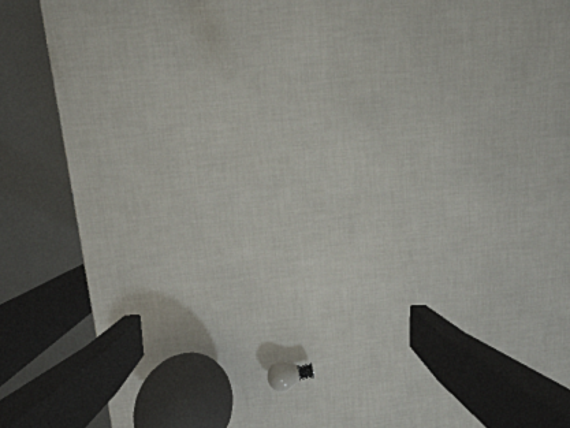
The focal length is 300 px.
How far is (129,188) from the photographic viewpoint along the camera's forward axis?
0.734 feet

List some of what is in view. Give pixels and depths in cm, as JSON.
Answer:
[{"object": "bulb", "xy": [287, 375], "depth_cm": 23.3}, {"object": "ball", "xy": [183, 408], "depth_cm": 18.5}]

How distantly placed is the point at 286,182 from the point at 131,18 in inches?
6.28

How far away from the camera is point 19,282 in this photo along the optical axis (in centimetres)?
88.5

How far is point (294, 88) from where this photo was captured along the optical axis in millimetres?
226

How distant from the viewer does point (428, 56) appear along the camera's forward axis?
0.232 meters

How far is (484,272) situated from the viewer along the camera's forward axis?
0.845ft

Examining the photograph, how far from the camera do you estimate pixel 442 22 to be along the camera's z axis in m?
0.230

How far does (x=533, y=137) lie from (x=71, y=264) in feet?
3.540

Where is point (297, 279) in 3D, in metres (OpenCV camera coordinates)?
(0.009, 0.052, 0.244)

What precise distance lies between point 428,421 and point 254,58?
33.2cm

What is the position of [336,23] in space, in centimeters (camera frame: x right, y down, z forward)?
(3.7, -13.9, 22.3)

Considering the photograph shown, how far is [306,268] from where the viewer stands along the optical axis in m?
0.244

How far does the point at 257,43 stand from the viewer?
220mm
